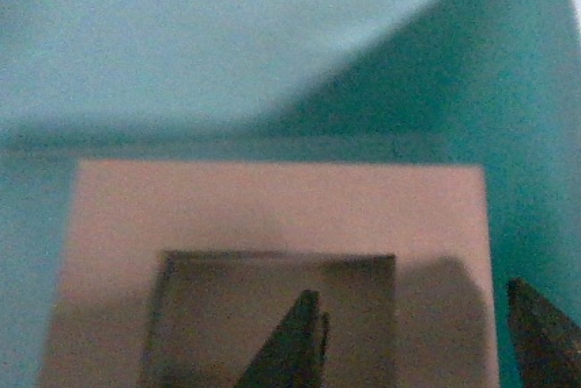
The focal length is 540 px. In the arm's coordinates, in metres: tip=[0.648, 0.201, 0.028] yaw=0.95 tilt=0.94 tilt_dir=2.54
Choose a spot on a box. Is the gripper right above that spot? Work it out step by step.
Box: at (332, 38)
Spot straight below the gripper: (387, 303)
Error right in the image ≈ -0.013 m
Error up in the image ≈ 0.075 m
Image right, in the arm's axes = (cos(yaw), sin(yaw)) = (cos(0.95), sin(0.95)) = (0.582, 0.813)
Image up, in the arm's axes = (-sin(yaw), cos(yaw)) = (-0.813, 0.582)
Move = error right * image right + error up * image up = -0.013 * (0.582, 0.813) + 0.075 * (-0.813, 0.582) = (-0.069, 0.033) m
Target = tip + move = (0.648, 0.201) + (-0.069, 0.033) = (0.579, 0.234) m
Distance to move = sqrt((-0.069)^2 + 0.033^2) = 0.076 m
Lined up (within 0.02 m)? 0.076 >= 0.02, so no
